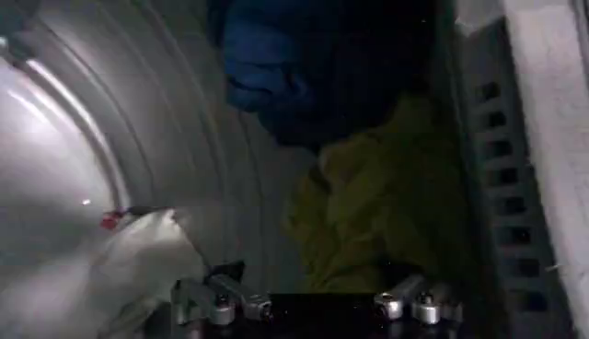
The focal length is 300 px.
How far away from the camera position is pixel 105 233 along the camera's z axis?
338mm

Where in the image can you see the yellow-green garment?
(386, 204)

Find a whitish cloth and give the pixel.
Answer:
[139, 268]

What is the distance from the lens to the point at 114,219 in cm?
33.9
